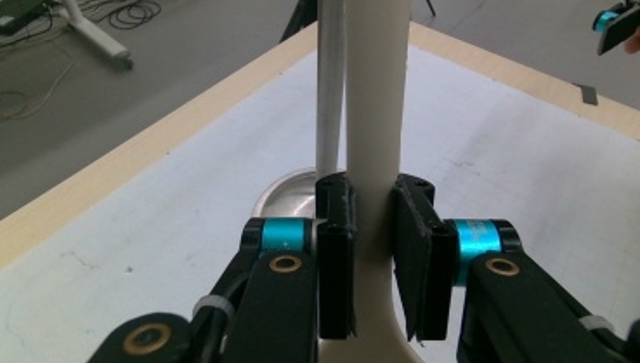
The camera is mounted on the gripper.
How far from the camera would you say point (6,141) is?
52.7in
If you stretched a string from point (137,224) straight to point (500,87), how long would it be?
20.2in
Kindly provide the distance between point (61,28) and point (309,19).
49.7in
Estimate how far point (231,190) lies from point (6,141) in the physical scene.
53.4in
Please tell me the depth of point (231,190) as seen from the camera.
16.6in
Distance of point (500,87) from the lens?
21.6in
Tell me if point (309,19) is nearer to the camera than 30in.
no
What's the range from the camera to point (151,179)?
16.8in
